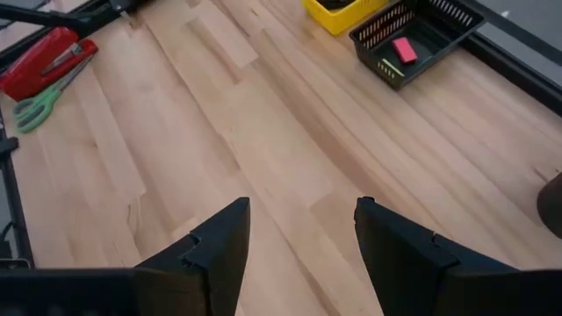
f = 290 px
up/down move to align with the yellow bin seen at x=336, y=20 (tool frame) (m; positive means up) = 0.105
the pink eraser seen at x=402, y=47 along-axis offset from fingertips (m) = 0.384
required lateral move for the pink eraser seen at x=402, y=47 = right
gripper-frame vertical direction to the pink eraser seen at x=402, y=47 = up
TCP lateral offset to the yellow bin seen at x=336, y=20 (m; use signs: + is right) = 0.082
